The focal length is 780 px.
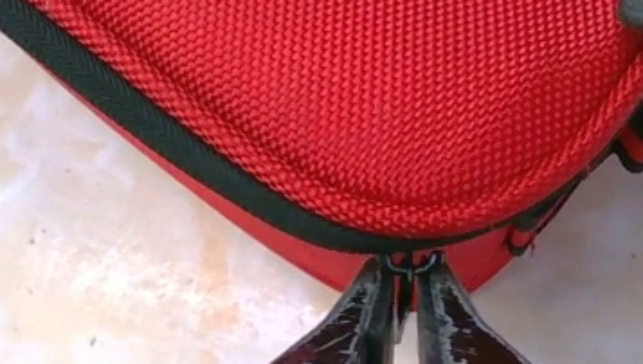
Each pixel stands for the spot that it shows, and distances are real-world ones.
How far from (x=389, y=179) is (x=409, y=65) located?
0.019 metres

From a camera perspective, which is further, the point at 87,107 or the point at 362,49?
the point at 87,107

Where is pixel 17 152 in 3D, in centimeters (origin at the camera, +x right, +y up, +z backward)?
(-9.0, 0.9, -24.7)

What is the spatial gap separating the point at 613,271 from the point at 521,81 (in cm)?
11.3

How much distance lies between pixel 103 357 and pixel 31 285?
0.031 m

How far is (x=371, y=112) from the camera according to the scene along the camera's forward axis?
12.2 cm

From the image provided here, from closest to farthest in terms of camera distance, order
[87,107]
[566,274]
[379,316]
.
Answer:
[379,316]
[566,274]
[87,107]

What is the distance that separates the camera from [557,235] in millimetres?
217

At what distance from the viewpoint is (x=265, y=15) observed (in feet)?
0.422

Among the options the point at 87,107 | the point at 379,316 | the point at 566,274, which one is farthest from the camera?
the point at 87,107

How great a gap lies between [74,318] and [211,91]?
12.6cm

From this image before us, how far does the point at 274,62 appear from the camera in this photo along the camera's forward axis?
126 millimetres

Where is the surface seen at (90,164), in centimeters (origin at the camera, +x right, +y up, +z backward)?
(-6.7, 0.5, -24.3)

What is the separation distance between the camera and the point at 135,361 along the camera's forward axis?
22.3 centimetres

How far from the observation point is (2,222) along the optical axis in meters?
0.241

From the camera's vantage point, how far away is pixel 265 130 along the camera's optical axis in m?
0.124

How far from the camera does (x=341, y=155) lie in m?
0.121

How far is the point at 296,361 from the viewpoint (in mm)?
97

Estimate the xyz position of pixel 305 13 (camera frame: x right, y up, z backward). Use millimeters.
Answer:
(-2, 27, -128)

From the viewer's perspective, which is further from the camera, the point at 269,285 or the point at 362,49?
the point at 269,285

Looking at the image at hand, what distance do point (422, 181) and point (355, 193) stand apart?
0.010m
